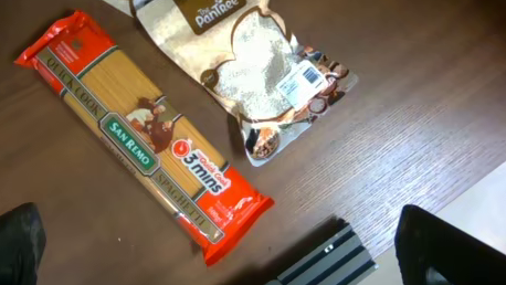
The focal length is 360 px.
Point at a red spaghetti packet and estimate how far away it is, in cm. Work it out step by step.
Location: (97, 81)
Endpoints: (43, 35), (242, 235)
Span in the image = √((242 - 43)² + (235 - 35)²) = 282 px
Actual span ≈ 30.9 cm
Depth = focal length · actual span / span in the image = 360 · 30.9 / 282 = 39.4 cm
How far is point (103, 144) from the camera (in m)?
0.412
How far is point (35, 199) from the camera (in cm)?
40.1
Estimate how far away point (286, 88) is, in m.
0.411
